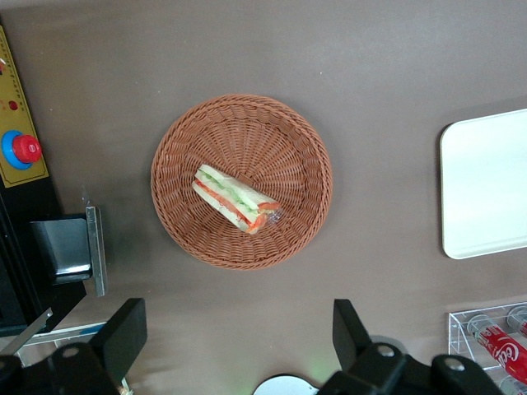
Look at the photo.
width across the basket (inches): 11.5
